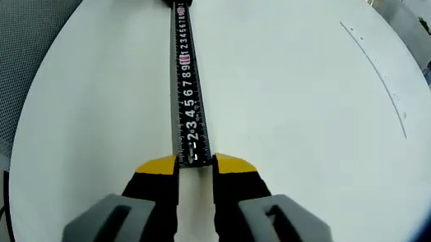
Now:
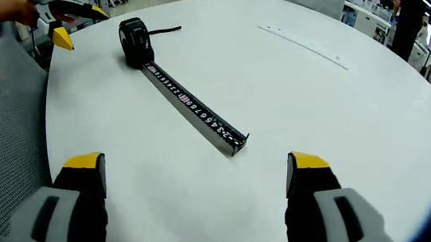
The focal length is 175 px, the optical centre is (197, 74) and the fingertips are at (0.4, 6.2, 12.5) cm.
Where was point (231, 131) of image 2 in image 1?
[201, 135]
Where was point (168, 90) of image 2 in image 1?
[175, 41]
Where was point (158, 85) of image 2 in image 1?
[172, 31]
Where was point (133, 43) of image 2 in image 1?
out of view
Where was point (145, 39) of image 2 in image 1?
out of view
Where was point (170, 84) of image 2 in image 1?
[185, 34]
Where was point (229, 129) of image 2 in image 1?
[202, 131]
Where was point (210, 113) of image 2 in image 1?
[198, 95]
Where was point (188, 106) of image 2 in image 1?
[181, 71]
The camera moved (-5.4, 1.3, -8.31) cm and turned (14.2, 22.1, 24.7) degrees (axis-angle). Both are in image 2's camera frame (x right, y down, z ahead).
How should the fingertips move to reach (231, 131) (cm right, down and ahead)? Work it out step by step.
In image 1: (201, 135)
Lens distortion: small
Without the rotation = (201, 135) rotated by (-14.2, -22.1, -24.7) degrees = (170, 199)
Parallax in y = 199 - 131 = 68 px
Pixels from centre = 199 - 74 = 125 px
Depth = (focal length × move down - pixels from centre × move ahead) / parallax = (175 × 1.3 - 125 × (-8.31)) / 68 = (227.5 - (-1038.75)) / 68 = 1266.25 / 68 = 18.6 cm
Right of the camera ≈ 3.8 cm
Down from the camera ≈ 6.4 cm
From the fingertips = (right, down, depth) - fingertips = (3.8, 6.4, 18.6) - (0.4, 6.2, 12.5) = (3.4, 0.2, 6.1) cm
Would the fingertips close on that exact spot? no
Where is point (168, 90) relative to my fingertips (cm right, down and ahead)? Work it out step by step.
In image 1: (175, 41)
Lens distortion: small
Without the rotation = (175, 41) rotated by (-14.2, -22.1, -24.7) degrees = (97, 112)
Parallax in x = 97 - 168 = -71 px
Pixels from centre = 97 - 197 = -100 px
Depth = (focal length × move right - pixels from centre × move ahead) / parallax = (175 × (-5.4) - (-100) × (-8.31)) / (-71) = (-945 - 831) / (-71) = -1776 / (-71) = 25.0 cm
Right of the camera = (x - centre x) × depth / focal length = (168 - 197) × 25.0 / 175 = -4.1 cm
Down from the camera = (y - centre y) × depth / focal length = (90 - 74) × 25.0 / 175 = 2.3 cm
From the fingertips = (right, down, depth) - fingertips = (-4.1, 2.3, 25.0) - (0.4, 6.2, 12.5) = (-4.5, -3.9, 12.5) cm
Would the fingertips close on that exact spot? no
